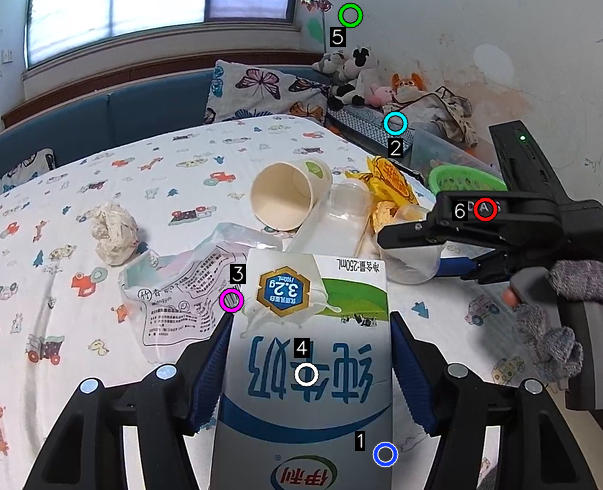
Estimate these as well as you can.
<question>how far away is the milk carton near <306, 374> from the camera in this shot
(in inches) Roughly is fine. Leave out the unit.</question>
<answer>4</answer>
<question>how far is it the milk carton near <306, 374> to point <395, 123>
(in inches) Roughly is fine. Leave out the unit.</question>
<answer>47</answer>
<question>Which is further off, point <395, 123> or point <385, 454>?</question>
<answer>point <395, 123></answer>
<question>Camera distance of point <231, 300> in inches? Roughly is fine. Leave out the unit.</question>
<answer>7</answer>
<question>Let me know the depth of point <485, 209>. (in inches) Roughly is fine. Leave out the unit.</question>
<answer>5</answer>
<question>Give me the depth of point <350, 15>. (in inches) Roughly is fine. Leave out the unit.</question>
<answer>49</answer>
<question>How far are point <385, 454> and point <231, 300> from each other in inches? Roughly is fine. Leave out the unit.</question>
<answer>5</answer>
